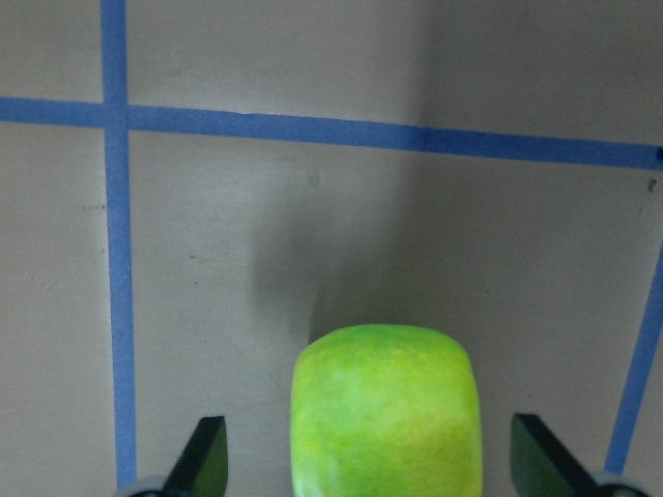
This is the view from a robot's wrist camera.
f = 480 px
Q1. How far does pixel (x=576, y=294) sit from pixel (x=169, y=232)?
[A] 0.181 meters
[B] 0.285 meters
[C] 0.450 meters
[D] 0.710 meters
A1. [A] 0.181 meters

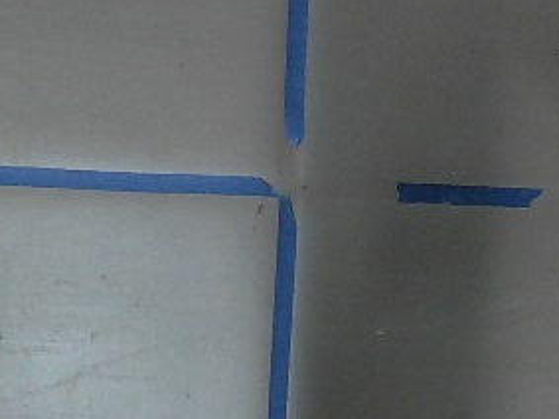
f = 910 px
Q2. How far does pixel (x=238, y=212) sit from pixel (x=492, y=80)?
[A] 0.146 meters
[B] 0.072 meters
A2. [A] 0.146 meters

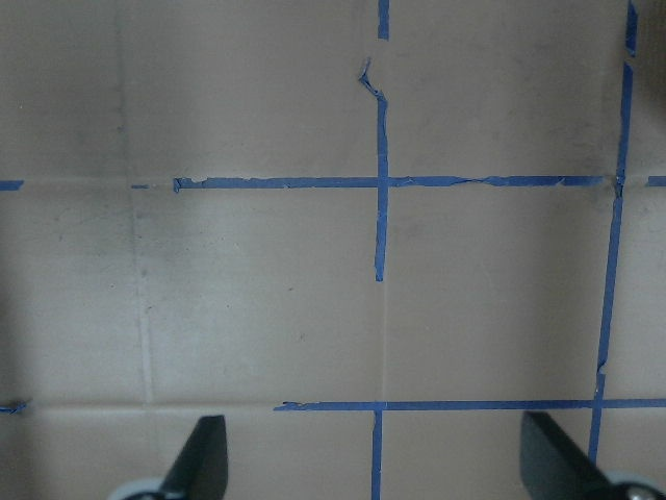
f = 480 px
Q3. How far does pixel (x=142, y=483) sit from pixel (x=196, y=164)?
[A] 0.511 meters
[B] 0.359 meters
[C] 0.726 meters
A3. [B] 0.359 meters

